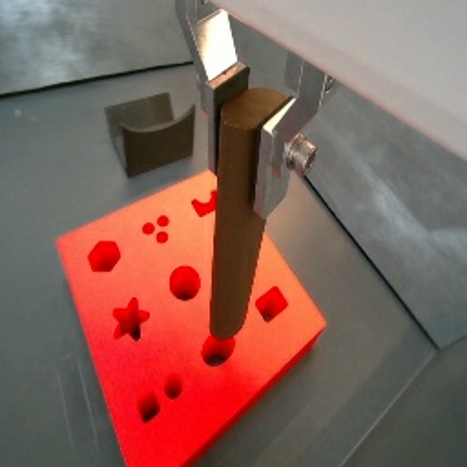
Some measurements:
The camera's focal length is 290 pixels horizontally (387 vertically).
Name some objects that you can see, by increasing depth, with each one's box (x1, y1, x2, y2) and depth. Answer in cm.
1. brown curved block: [210, 89, 288, 339]; 15.3 cm
2. red block with holes: [58, 171, 325, 467]; 32.0 cm
3. brown curved block: [106, 93, 195, 177]; 43.6 cm

